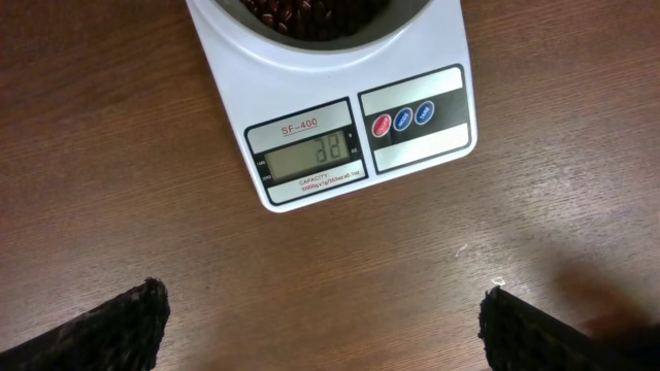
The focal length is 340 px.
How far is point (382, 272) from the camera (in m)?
0.263
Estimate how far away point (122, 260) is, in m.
0.242
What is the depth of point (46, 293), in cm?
24.3
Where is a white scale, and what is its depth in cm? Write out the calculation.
Location: (352, 117)
Opposite edges: (226, 109), (466, 37)
Apparent size = sqrt((466 - 226)^2 + (109 - 37)^2) = 251 px
Actual size: about 15.2 cm
Depth = focal length * actual size / apparent size = 340 * 15.2 / 251 = 20.6 cm
